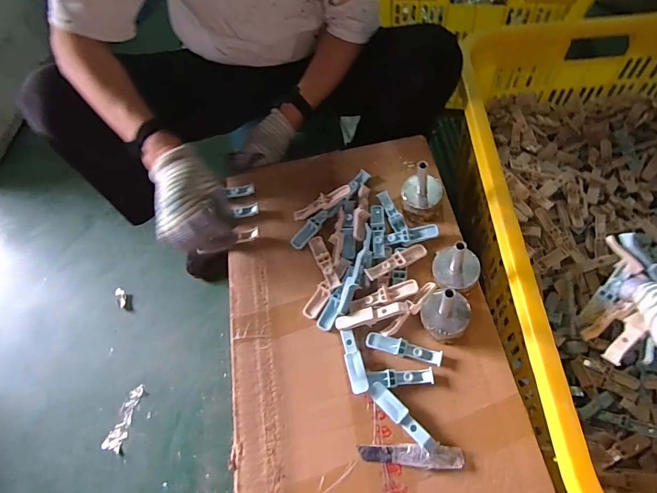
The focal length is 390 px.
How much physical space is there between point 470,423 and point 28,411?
856 mm

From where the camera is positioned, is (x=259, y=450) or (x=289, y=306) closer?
(x=259, y=450)

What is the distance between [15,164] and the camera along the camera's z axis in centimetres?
104.7

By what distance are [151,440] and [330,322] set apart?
504 mm

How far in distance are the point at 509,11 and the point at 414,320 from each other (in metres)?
0.75

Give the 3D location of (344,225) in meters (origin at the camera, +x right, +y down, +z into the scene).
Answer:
(0.026, -0.031, 0.588)

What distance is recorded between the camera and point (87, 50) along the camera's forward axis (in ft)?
1.81

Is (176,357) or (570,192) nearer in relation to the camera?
(570,192)

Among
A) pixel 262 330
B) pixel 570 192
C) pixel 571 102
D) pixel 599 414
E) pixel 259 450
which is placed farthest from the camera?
pixel 571 102

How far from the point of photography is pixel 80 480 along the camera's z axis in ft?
2.53

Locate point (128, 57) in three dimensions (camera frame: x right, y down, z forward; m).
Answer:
(-0.300, -0.286, 0.621)

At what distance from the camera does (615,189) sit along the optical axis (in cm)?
74.2

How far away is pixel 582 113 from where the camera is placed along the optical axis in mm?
811

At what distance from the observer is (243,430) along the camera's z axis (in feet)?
1.59

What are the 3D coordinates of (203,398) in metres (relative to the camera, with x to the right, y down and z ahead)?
(-0.249, 0.307, 0.815)

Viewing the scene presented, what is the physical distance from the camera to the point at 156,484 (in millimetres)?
753

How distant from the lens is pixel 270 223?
0.61m

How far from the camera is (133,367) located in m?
0.85

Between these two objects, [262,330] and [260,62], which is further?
[260,62]

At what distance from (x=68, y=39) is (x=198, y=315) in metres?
0.55

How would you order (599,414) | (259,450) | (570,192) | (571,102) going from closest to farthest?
(259,450) → (599,414) → (570,192) → (571,102)

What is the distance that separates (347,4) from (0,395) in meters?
0.99

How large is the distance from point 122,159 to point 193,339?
396mm
